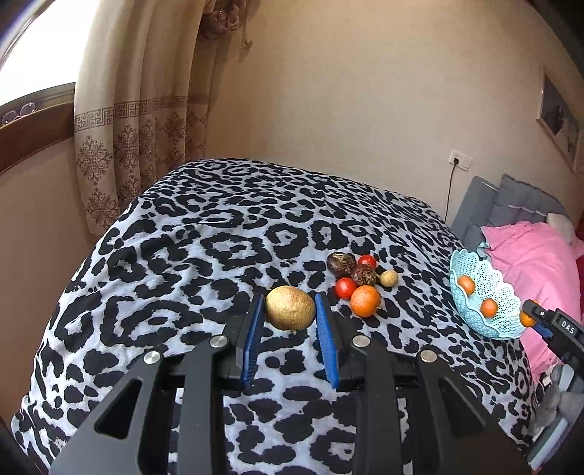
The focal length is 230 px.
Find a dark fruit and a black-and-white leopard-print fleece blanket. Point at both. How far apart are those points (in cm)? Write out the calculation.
Dark fruit: at (339, 262), depth ≈ 30.9 cm
Black-and-white leopard-print fleece blanket: at (219, 231), depth ≈ 32.0 cm
Gap across the image ≈ 17.8 cm
Depth gap = 32.0 − 30.9 = 1.1 cm
Total distance = √(gap across the image² + depth gap²) = √(17.8² + 1.1²) = 17.8 cm
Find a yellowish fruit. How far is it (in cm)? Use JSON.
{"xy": [291, 309], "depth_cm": 11.2}
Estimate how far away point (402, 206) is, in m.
0.575
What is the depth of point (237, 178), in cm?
49.3
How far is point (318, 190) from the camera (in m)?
0.517
